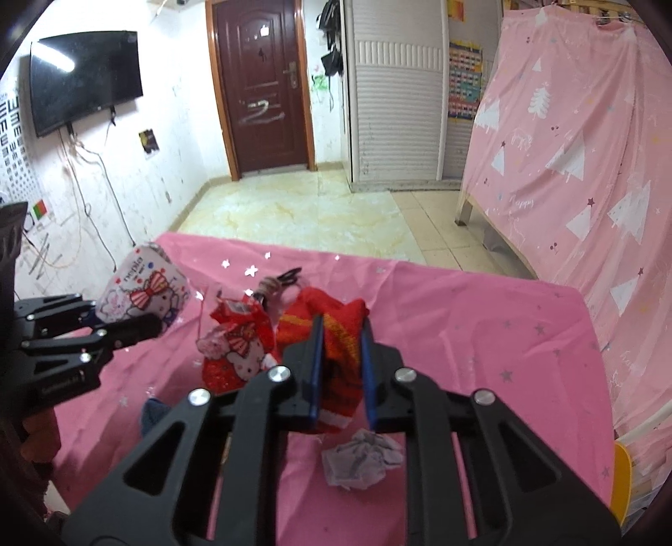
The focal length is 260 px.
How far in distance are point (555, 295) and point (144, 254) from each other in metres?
0.36

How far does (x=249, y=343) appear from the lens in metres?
0.15

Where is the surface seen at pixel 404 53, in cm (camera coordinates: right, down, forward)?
(45.4, -150.1, 134.4)

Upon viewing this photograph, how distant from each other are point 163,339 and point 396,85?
1983mm

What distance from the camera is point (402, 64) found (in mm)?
1403

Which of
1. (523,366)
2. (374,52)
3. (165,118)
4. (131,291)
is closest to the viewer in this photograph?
(131,291)

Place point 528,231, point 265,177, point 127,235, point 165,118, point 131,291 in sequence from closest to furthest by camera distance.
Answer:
point 131,291 < point 528,231 < point 127,235 < point 165,118 < point 265,177

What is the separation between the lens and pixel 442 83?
1.49 m

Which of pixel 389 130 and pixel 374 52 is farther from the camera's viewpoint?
pixel 389 130

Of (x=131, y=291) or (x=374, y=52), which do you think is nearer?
(x=131, y=291)

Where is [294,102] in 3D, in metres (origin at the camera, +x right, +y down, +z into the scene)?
(-0.443, -1.549, 2.098)

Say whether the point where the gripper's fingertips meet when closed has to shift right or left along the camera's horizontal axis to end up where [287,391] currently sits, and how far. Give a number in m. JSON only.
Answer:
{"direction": "left", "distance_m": 0.018}

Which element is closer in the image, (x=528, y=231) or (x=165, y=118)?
(x=528, y=231)

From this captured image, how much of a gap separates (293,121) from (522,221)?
2165mm

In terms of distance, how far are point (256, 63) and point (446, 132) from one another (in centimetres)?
184.5

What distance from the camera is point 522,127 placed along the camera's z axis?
0.90 meters

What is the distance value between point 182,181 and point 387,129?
180.6cm

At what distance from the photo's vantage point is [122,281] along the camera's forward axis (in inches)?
4.59

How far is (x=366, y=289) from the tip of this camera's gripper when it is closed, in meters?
0.11

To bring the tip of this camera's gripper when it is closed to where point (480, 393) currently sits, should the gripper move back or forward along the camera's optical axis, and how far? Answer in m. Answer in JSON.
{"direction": "back", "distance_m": 0.063}

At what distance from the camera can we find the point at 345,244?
1548 mm

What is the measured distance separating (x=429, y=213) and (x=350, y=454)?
1.86 m

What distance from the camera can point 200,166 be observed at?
229.4cm

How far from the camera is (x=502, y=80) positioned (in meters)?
0.93

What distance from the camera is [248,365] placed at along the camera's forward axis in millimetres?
149

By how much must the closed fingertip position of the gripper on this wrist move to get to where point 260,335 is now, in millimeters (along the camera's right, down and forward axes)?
(-56, 11, 35)

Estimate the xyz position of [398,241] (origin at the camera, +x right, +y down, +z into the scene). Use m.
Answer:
(0.349, -0.143, 1.546)
